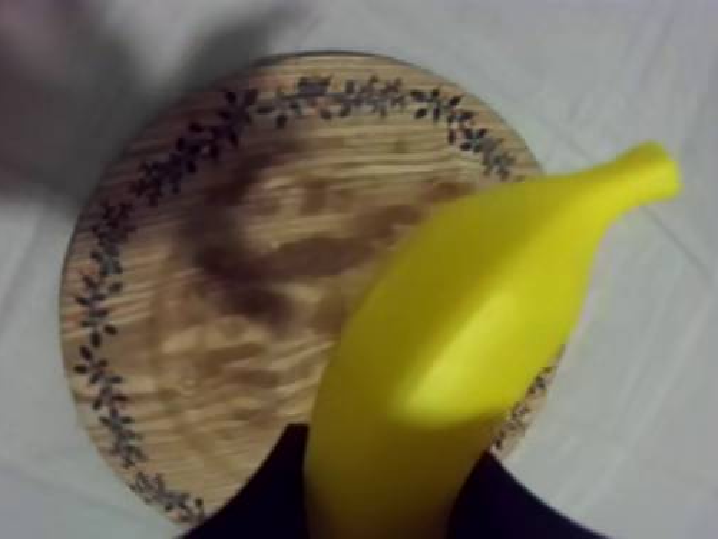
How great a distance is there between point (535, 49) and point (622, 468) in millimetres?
374

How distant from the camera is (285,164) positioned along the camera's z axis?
0.29 metres

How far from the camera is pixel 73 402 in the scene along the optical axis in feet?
0.92

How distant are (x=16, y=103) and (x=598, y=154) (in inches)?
14.40

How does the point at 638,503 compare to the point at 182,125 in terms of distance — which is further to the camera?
the point at 638,503

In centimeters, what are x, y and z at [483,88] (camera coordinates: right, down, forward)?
(7.6, -11.0, 31.9)

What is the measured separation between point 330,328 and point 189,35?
0.18 meters

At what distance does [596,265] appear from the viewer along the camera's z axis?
38.0 cm

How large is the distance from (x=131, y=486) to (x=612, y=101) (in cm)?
41.0

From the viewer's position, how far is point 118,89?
0.848 ft

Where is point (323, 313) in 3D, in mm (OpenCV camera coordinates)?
(-21, 25, 318)

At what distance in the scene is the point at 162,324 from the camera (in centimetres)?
28.8

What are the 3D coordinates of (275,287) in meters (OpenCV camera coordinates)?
(-0.046, 0.010, 0.305)

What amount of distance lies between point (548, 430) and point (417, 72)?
0.28m

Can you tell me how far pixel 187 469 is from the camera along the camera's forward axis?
31.1 cm

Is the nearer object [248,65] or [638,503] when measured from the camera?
[248,65]

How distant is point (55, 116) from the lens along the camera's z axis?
25.1 cm

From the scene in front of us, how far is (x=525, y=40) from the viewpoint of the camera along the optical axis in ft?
1.05

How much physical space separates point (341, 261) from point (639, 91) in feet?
0.84

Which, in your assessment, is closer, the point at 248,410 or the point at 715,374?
the point at 248,410

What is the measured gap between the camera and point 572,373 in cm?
39.5
